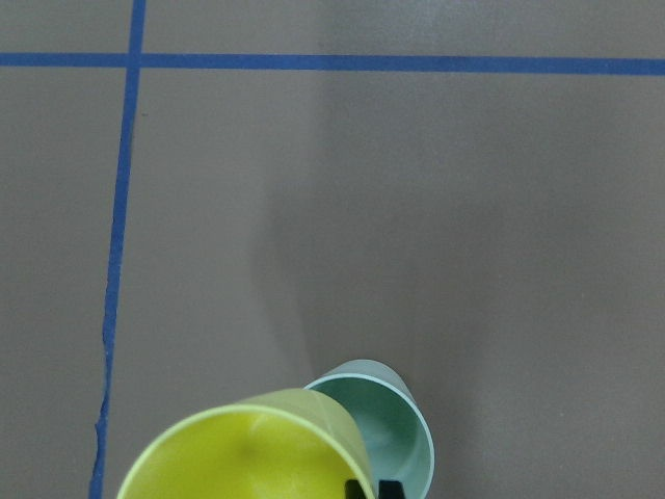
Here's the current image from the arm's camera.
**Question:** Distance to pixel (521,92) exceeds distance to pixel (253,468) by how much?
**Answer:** 0.094 metres.

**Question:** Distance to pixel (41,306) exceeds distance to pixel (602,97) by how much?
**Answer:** 0.051 metres.

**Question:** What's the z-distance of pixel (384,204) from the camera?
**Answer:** 0.308 metres.

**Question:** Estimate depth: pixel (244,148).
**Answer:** 0.322 metres.

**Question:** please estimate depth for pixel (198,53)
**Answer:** 0.327 metres.

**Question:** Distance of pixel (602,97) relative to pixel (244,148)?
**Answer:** 0.226 metres.

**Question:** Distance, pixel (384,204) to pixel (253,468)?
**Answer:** 0.174 metres.

